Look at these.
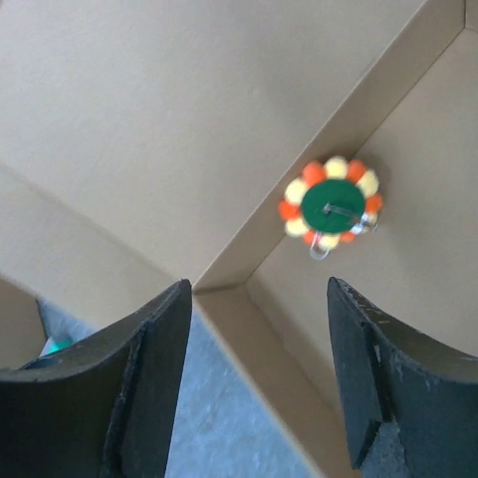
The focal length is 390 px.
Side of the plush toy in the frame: right.
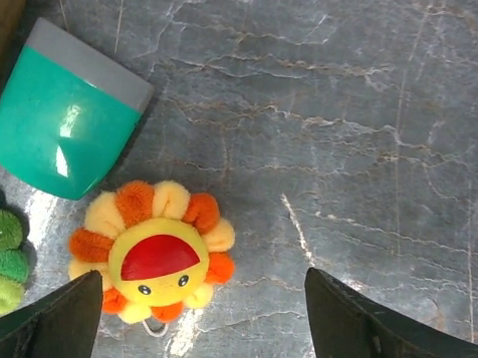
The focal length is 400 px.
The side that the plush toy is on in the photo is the left.
